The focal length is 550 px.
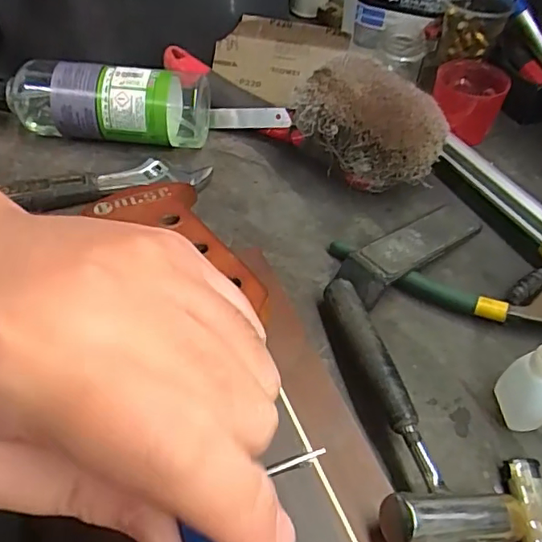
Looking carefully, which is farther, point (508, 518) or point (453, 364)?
point (453, 364)

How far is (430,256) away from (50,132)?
35.3 cm

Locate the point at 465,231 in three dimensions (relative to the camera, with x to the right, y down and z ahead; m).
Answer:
(0.153, -0.031, 0.432)

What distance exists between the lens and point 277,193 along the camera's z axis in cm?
46.8

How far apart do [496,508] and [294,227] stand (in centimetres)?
24.4

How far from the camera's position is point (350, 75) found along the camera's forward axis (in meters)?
0.435

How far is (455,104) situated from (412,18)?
0.412 feet

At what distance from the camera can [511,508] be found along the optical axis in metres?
0.278

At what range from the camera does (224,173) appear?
48.2 centimetres

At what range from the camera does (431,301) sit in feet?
1.286

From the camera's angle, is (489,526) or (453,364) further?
(453,364)

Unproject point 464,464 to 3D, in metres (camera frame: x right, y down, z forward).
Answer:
(0.112, 0.112, 0.317)

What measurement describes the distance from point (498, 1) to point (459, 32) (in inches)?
2.26

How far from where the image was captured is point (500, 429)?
0.333m

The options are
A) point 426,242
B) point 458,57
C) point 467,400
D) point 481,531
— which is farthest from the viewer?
point 458,57

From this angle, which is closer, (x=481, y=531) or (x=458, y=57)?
(x=481, y=531)

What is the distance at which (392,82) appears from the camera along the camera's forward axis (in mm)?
443

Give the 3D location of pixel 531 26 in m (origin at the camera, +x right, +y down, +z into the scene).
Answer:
(0.255, -0.239, 0.535)

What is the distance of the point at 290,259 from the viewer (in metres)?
0.418

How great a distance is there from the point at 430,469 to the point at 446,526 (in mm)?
33

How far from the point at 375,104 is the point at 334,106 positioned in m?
0.033

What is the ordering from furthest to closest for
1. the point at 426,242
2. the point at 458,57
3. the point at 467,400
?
the point at 458,57 → the point at 426,242 → the point at 467,400

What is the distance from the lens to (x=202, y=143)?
1.650 ft
